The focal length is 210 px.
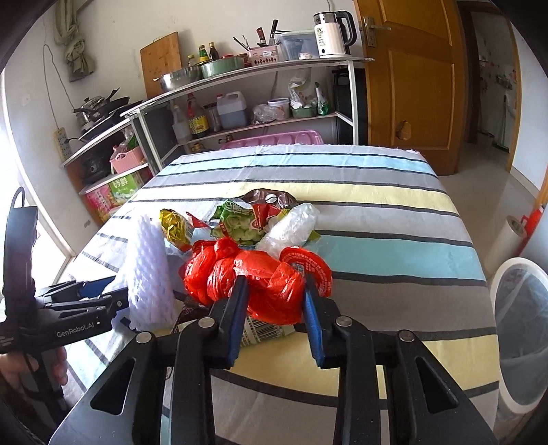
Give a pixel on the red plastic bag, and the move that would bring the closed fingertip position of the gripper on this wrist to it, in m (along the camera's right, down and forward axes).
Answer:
(260, 277), offset (-0.008, -0.010, -0.016)

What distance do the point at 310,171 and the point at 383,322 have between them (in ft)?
0.815

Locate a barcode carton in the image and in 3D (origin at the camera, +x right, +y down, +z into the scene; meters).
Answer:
(263,332), at (-0.006, 0.072, 0.137)

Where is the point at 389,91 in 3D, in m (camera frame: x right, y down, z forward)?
(0.610, -0.724, 0.798)

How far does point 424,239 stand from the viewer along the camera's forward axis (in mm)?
178

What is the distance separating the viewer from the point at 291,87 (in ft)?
2.954

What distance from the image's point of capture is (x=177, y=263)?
0.213 meters

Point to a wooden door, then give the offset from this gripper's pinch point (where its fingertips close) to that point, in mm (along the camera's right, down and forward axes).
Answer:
(411, 85), offset (749, -818, 619)

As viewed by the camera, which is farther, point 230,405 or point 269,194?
point 269,194

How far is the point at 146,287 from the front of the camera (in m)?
0.147

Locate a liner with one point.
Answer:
(524, 284)

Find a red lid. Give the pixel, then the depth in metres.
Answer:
[308, 267], 0.131 metres

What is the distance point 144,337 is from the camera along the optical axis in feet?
0.207

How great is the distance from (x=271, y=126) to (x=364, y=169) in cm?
100.8

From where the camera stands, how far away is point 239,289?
0.333 feet

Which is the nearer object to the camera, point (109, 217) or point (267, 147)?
point (267, 147)

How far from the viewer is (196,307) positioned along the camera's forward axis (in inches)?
6.25

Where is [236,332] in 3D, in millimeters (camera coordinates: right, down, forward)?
(-15, 41, 78)

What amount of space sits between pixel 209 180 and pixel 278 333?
0.986ft

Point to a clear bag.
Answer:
[291, 225]

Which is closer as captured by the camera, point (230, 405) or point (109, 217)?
point (230, 405)

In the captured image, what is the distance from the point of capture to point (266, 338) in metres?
0.138

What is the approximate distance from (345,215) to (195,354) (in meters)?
0.208
